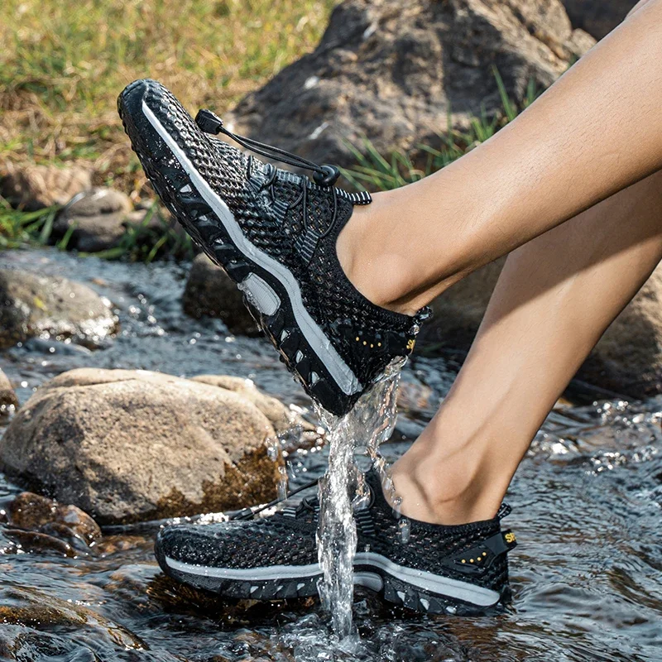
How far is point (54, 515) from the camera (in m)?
2.12
